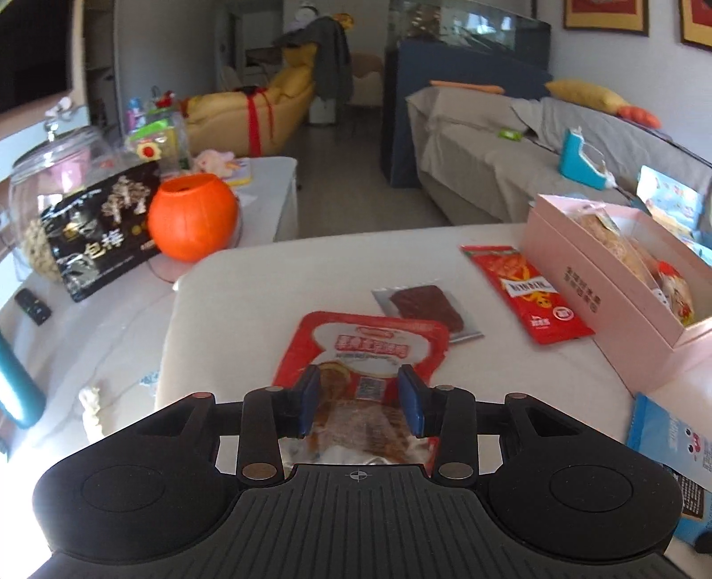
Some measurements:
the point at (x=208, y=194) distance from lens: 44.1 cm
depth excess of the point at (x=531, y=174) over the point at (x=556, y=499): 82.9 cm
the point at (x=496, y=79) depth (from camera): 146.1 cm
